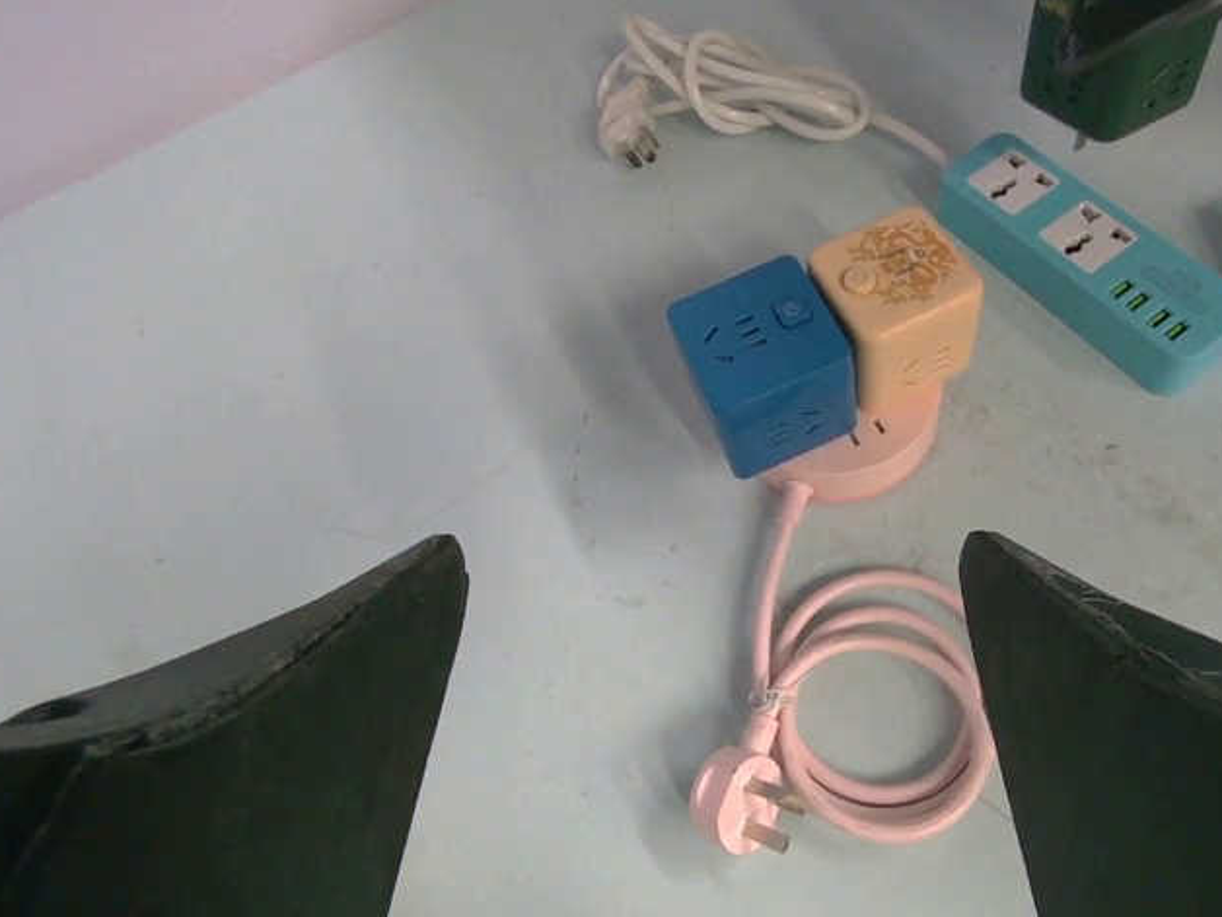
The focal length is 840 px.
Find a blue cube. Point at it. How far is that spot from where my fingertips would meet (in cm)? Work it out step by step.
Where the fingertips would meet: pixel (712, 551), depth ~ 14.9 cm
Blue cube: pixel (761, 363), depth ~ 32.3 cm
Forward = object depth - fingertip depth = 32.3 - 14.9 = 17.4 cm
Right of the fingertips ~ 1.6 cm
Down from the fingertips ~ -5.2 cm
Straight-line distance = sqrt(forward**2 + right**2 + down**2) = sqrt(17.4**2 + 1.6**2 + (-5.2)**2) = 18.2 cm
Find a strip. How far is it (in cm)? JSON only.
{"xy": [1092, 265], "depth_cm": 39.1}
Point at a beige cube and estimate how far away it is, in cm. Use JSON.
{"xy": [898, 294], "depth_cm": 32.9}
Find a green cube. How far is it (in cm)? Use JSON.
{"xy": [1121, 61], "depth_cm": 32.4}
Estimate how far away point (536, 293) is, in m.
0.473
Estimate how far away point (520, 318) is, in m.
0.465
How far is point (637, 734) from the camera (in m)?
0.351
